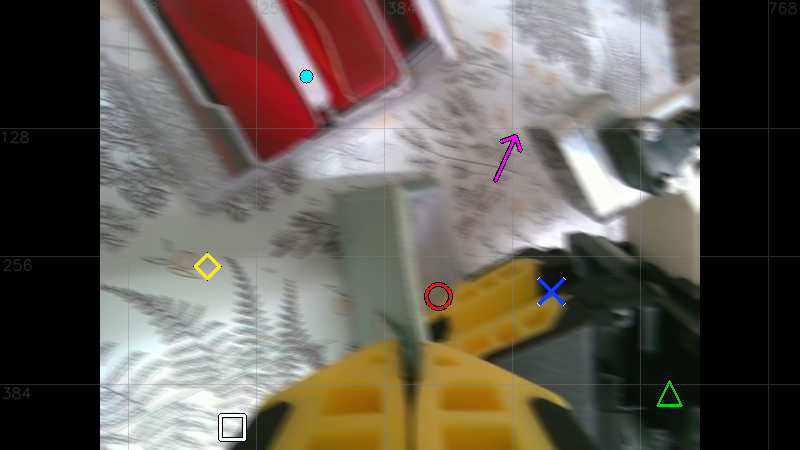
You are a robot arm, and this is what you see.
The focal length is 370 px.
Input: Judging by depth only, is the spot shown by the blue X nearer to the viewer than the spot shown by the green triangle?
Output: nope
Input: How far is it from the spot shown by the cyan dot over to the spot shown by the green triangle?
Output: 15.9cm
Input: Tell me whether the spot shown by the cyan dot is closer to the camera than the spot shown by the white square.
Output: yep
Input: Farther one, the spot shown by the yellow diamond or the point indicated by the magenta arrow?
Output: the point indicated by the magenta arrow
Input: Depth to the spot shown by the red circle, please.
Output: 19.9cm
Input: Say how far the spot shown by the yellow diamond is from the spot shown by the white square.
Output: 6.8cm
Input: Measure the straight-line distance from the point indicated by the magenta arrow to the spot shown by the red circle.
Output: 15.6cm
